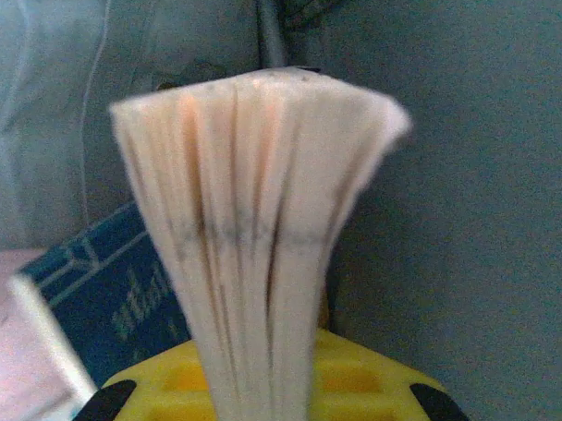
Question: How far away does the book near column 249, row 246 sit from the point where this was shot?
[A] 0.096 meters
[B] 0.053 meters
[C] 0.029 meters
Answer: [B]

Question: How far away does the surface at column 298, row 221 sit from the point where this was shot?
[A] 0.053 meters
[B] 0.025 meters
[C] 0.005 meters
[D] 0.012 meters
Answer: [A]

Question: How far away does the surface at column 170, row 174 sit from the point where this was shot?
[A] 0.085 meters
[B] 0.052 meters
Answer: [B]

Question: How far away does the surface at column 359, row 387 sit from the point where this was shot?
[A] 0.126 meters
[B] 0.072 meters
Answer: [B]

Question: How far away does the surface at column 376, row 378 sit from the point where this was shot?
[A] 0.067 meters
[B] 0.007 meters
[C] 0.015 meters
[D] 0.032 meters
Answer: [A]

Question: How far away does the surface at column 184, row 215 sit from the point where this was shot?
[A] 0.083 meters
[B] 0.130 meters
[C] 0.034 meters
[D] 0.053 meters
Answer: [D]

